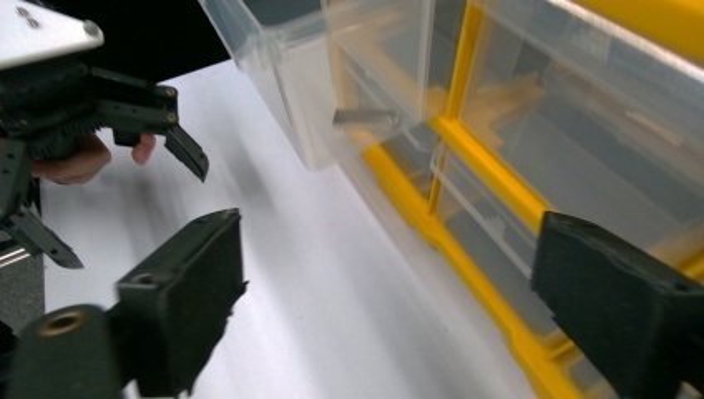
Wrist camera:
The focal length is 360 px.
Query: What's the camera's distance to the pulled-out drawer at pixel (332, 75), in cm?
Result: Roughly 15.1 cm.
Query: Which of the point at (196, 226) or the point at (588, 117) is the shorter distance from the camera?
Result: Going with the point at (196, 226).
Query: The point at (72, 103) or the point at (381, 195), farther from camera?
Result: The point at (381, 195) lies farther out.
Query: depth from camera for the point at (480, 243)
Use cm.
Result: Its depth is about 23.5 cm.
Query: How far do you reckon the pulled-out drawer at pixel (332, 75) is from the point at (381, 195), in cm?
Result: About 18.8 cm, straight-line.
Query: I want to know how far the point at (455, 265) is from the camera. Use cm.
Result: It's about 26.4 cm away.
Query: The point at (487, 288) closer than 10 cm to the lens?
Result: no
